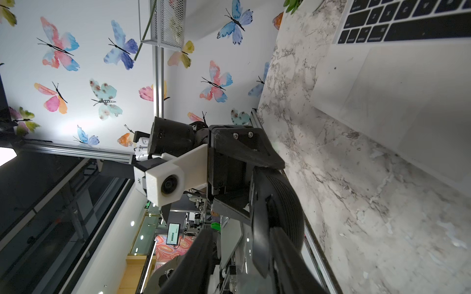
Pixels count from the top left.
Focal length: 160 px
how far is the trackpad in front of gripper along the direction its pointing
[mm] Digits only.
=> 96
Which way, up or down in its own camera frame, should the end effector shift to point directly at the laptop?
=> up
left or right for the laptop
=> right
